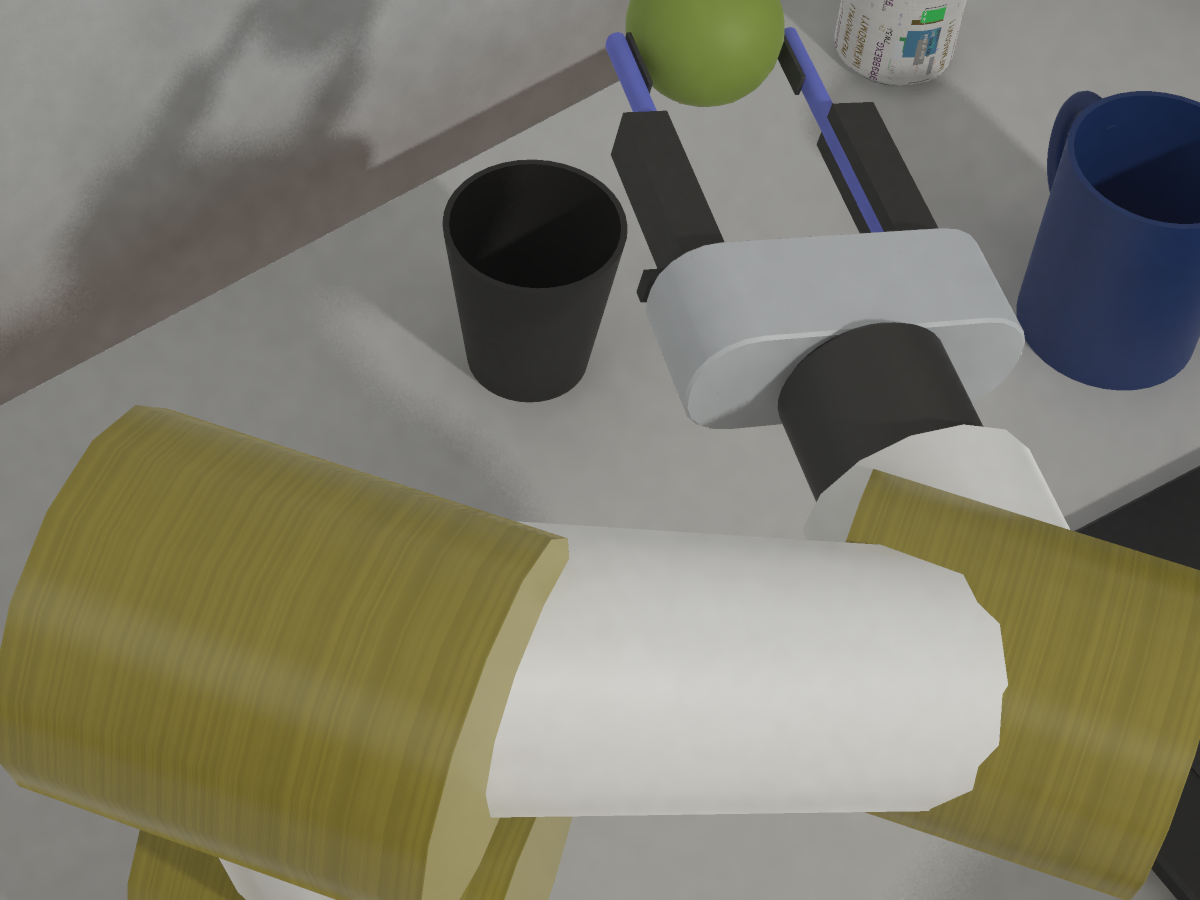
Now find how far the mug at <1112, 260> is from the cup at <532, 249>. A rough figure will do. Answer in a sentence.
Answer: A straight line from the cup at <532, 249> to the mug at <1112, 260> would be 27 cm long.
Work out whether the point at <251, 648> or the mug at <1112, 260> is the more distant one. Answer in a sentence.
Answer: Between the point at <251, 648> and the mug at <1112, 260>, the object deeper in the scene is the mug at <1112, 260>.
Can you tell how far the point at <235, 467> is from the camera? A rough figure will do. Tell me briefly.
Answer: The depth of the point at <235, 467> is 55 cm.
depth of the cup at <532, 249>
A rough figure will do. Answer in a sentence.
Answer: The distance from the camera to the cup at <532, 249> is 107 cm.
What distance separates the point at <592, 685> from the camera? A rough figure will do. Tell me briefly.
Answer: The point at <592, 685> is at a depth of 57 cm.
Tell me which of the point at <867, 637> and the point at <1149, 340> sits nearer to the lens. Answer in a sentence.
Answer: Out of the point at <867, 637> and the point at <1149, 340>, closest to the camera is the point at <867, 637>.
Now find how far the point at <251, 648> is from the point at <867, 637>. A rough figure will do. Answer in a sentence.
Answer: A straight line from the point at <867, 637> to the point at <251, 648> would be 19 cm long.
